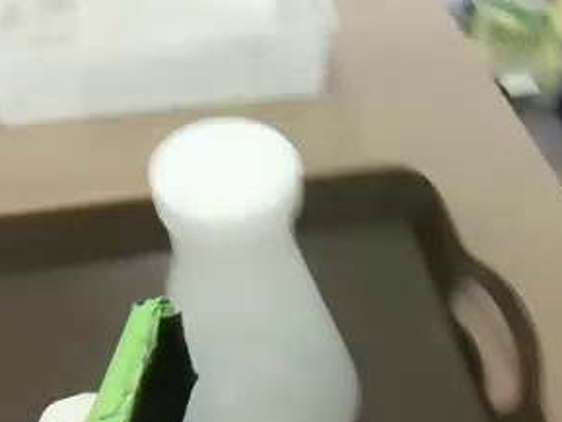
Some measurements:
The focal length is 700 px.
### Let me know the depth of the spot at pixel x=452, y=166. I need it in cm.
I'd say 50.3 cm.

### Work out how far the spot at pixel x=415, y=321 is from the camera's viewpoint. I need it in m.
Close to 0.405 m.

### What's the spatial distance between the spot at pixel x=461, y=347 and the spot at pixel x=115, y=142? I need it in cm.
They're about 30.5 cm apart.

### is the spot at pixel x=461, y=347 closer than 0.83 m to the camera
yes

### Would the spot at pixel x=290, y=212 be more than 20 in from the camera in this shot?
no

